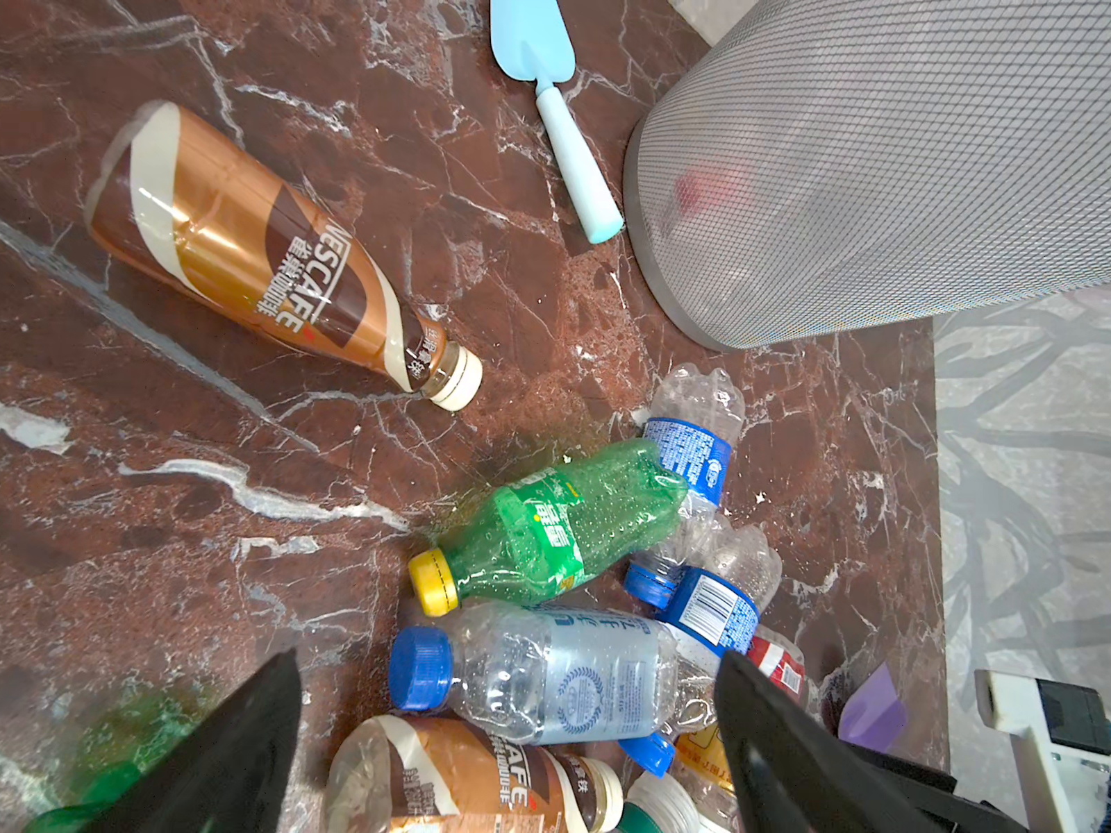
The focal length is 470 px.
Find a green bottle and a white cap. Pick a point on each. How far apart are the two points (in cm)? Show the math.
Green bottle: pixel (557, 525), depth ≈ 23.6 cm
White cap: pixel (460, 389), depth ≈ 24.4 cm
Offset in the image plane ≈ 8.1 cm
Depth offset = 24.4 − 23.6 = 0.8 cm
Distance = √(offset in the image plane² + depth offset²) = √(8.1² + 0.8²) = 8.1 cm
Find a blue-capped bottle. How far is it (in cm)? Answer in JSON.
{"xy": [548, 675], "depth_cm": 22.4}
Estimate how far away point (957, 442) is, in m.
0.670
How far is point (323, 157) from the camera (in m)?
0.251
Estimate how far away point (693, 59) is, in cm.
44.2
